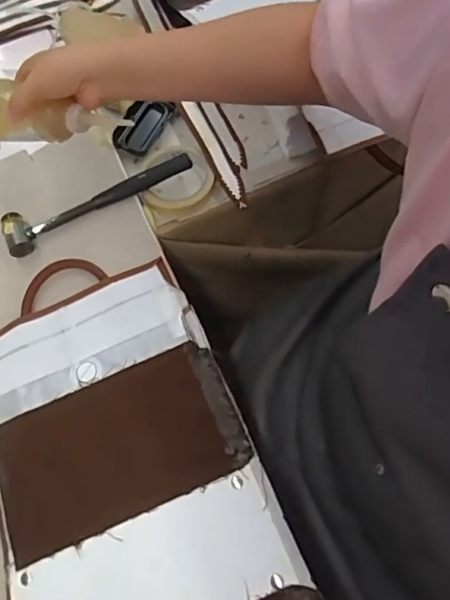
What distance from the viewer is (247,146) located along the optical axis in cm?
60.4

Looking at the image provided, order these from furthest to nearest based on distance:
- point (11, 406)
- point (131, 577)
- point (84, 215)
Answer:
point (84, 215) > point (11, 406) > point (131, 577)

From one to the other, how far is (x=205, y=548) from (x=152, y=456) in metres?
0.084

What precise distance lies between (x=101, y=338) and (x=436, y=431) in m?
0.315

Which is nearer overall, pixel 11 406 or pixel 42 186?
pixel 11 406

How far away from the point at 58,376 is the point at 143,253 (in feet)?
0.571

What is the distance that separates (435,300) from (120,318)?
31.4 cm

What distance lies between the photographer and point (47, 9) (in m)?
0.679

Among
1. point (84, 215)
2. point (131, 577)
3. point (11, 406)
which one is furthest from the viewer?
point (84, 215)

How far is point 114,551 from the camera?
1.432ft

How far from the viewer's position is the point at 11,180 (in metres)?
0.580

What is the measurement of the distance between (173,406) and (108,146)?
337mm

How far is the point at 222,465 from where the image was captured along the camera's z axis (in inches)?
17.69

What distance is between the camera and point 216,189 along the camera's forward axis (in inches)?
22.33

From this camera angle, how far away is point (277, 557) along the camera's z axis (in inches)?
16.70

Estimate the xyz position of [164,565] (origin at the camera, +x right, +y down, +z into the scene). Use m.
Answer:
(-0.056, 0.216, 0.430)

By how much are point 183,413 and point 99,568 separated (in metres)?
0.144

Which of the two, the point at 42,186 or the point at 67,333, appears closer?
the point at 67,333

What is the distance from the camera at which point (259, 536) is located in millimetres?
432

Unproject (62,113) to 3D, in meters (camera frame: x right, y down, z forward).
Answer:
(-0.168, -0.192, 0.446)

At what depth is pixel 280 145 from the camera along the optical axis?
60.2cm

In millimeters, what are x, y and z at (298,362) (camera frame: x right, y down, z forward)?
(72, 61, 534)

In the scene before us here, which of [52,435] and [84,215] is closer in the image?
[52,435]
